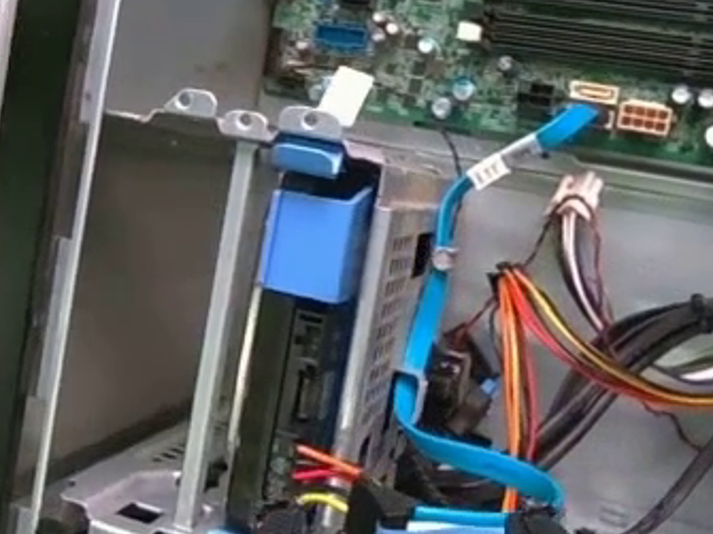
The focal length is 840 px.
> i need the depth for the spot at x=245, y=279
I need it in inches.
approx. 9.1 in
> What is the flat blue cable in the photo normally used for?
Transferring data
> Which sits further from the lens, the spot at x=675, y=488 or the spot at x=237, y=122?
the spot at x=675, y=488
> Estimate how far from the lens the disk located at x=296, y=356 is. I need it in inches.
approx. 8.9 in
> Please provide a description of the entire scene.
The scene is a close view inside a grey metal computer case, with part of a green circuit board along the top. A metal cage on the left holds a dark component with a bright blue plastic holder. On the right, a flat blue cable curves downward beside bundles of orange, red, yellow and black wires.
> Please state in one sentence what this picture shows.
The picture shows the interior of an opened desktop computer, with a circuit board, a metal drive cage and several cables.
